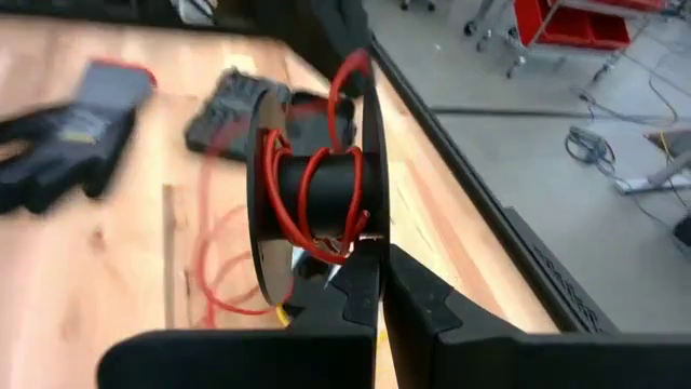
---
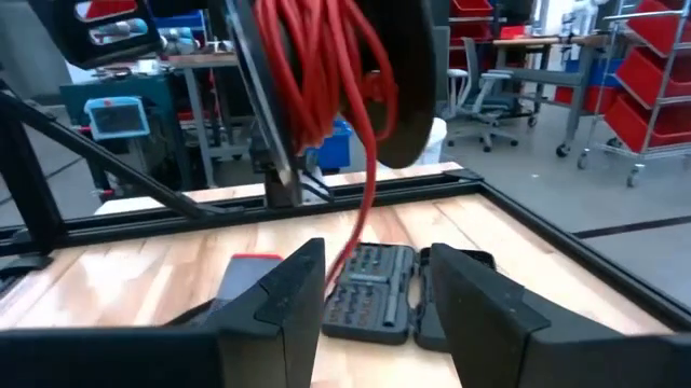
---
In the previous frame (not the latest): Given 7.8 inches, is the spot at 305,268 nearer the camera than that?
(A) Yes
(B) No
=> B
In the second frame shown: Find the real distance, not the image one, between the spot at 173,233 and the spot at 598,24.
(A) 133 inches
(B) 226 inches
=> A
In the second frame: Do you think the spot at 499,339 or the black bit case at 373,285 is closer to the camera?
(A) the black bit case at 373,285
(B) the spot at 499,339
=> B
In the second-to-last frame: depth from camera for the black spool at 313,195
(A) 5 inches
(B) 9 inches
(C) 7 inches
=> A
